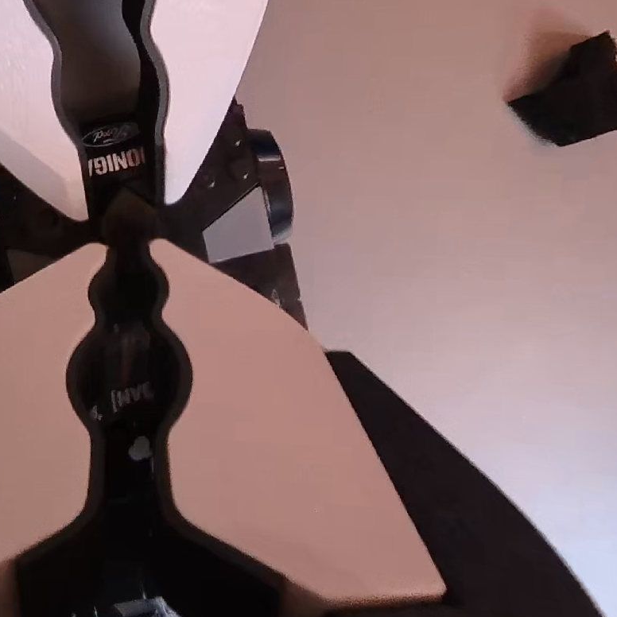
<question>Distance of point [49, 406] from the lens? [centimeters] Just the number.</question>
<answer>8.0</answer>
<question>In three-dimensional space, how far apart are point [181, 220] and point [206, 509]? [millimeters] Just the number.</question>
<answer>92</answer>
